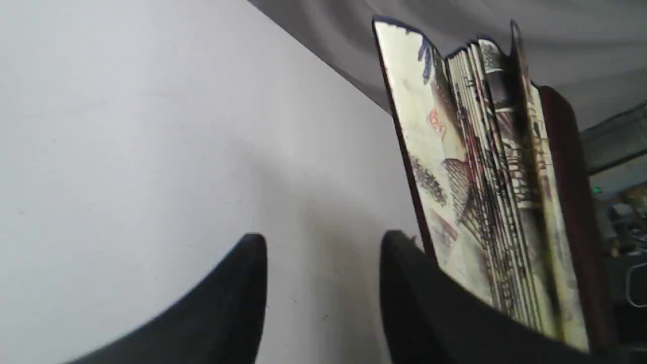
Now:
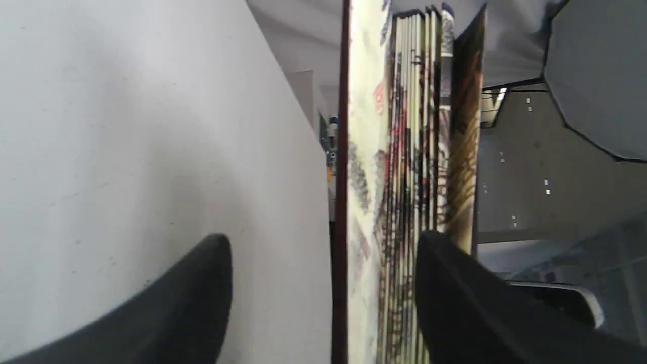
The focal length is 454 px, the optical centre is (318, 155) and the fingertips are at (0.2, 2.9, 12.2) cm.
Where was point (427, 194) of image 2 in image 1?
[503, 181]
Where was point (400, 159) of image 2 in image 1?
[477, 162]
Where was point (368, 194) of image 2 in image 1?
[443, 191]
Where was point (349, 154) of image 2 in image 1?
[412, 165]
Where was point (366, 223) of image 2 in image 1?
[446, 213]
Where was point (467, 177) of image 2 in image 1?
[536, 157]
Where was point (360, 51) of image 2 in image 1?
[404, 94]
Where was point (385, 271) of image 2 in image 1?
[488, 252]
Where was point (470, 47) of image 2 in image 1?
[516, 58]
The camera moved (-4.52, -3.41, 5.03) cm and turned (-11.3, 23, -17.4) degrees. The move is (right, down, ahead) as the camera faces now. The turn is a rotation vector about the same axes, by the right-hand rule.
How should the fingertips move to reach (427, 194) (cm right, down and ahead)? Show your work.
Same point in image 1: (503, 181)
Lens distortion: small
Without the rotation = (503, 181) rotated by (11.3, -23, 17.4) degrees = (312, 116)
Parallax in x = 312 - 427 = -115 px
Pixels from centre = 312 - 318 = -6 px
Depth = (focal length · move right - pixels from centre · move ahead) / parallax = (454 · (-4.52) - (-6) · 5.03) / (-115) = (-2052.08 - (-30.18)) / (-115) = -2021.9 / (-115) = 17.6 cm
Right of the camera = (x - centre x) · depth / focal length = (427 - 318) · 17.6 / 454 = 4.2 cm
Down from the camera = (y - centre y) · depth / focal length = (194 - 155) · 17.6 / 454 = 1.5 cm
Offset = (right, down, depth) - fingertips = (4.2, 1.5, 17.6) - (0.2, 2.9, 12.2) = (4.0, -1.4, 5.4) cm
Between the fingers? no
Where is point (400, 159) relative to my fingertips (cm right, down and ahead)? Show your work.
Same point in image 1: (477, 162)
Lens distortion: small
Without the rotation = (477, 162) rotated by (11.3, -23, 17.4) degrees = (296, 92)
Parallax in x = 296 - 400 = -104 px
Pixels from centre = 296 - 318 = -22 px
Depth = (focal length · move right - pixels from centre · move ahead) / parallax = (454 · (-4.52) - (-22) · 5.03) / (-104) = (-2052.08 - (-110.66)) / (-104) = -1941.42 / (-104) = 18.7 cm
Right of the camera = (x - centre x) · depth / focal length = (400 - 318) · 18.7 / 454 = 3.4 cm
Down from the camera = (y - centre y) · depth / focal length = (159 - 155) · 18.7 / 454 = 0.2 cm
Offset = (right, down, depth) - fingertips = (3.4, 0.2, 18.7) - (0.2, 2.9, 12.2) = (3.2, -2.7, 6.5) cm
Between the fingers? no
